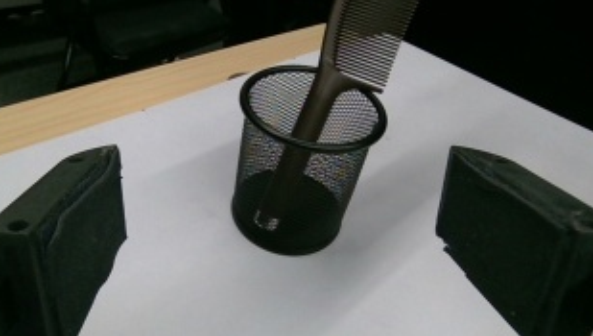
Q1. Depth reading at the point at column 348, row 260, in m? A rough figure will do.
A1. 0.30 m

Q2. Depth reading at the point at column 344, row 204, in m? A rough figure will do.
A2. 0.28 m

Q3. Depth reading at the point at column 434, row 319, in m? A rough figure will do.
A3. 0.27 m

Q4. Depth reading at the point at column 10, row 22, in m? A rough figure will do.
A4. 1.73 m

